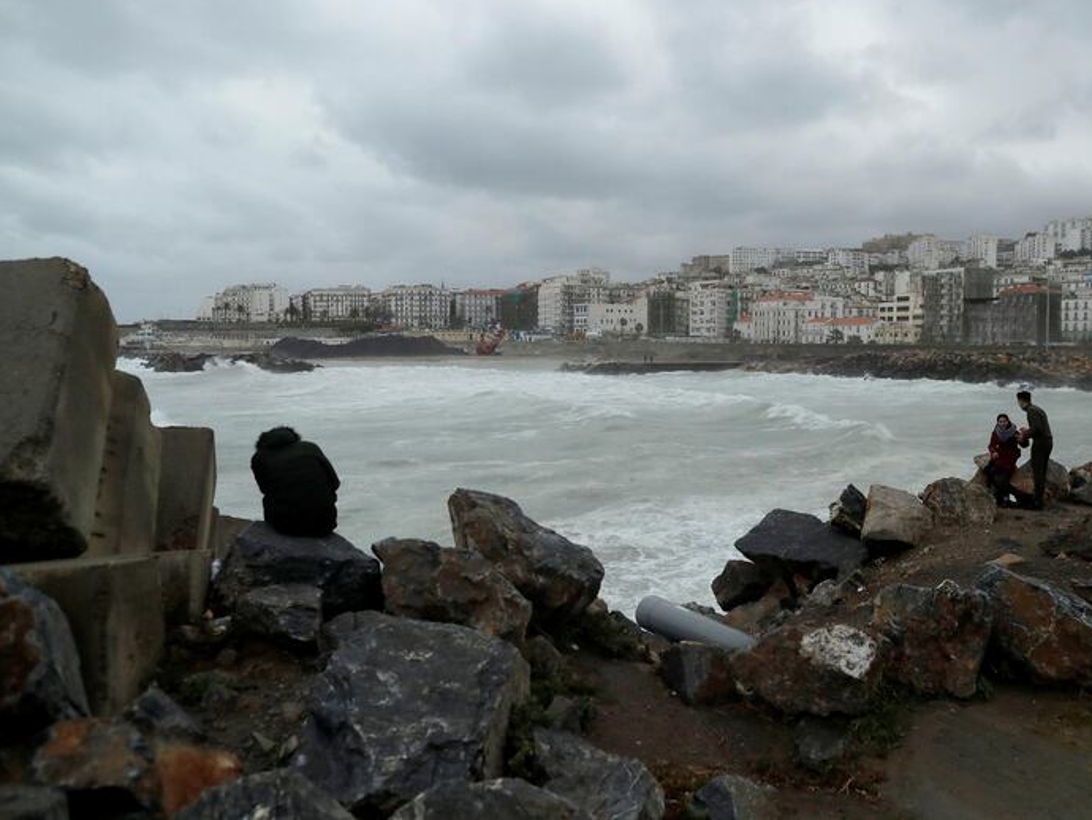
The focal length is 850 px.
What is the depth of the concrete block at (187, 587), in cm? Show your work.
Opposite edges: (183, 550), (183, 624)
Physical size ≈ 37.4 cm
Size in pixels = 624 - 550 = 74 px
Distance = focal length × physical size / size in pixels = 850 × 37.4 / 74 = 429.6 cm
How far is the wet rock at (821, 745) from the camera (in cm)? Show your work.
Opposite edges: (793, 745), (849, 745)
Physical size ≈ 28.0 cm
Size in pixels = 849 - 793 = 56 px
Distance = focal length × physical size / size in pixels = 850 × 28.0 / 56 = 425.0 cm
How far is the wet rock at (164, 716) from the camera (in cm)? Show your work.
Opposite edges: (142, 692), (203, 740)
Physical size ≈ 28.5 cm
Size in pixels = √((203 - 142)² + (740 - 692)²) = 78 px
Distance = focal length × physical size / size in pixels = 850 × 28.5 / 78 = 310.6 cm
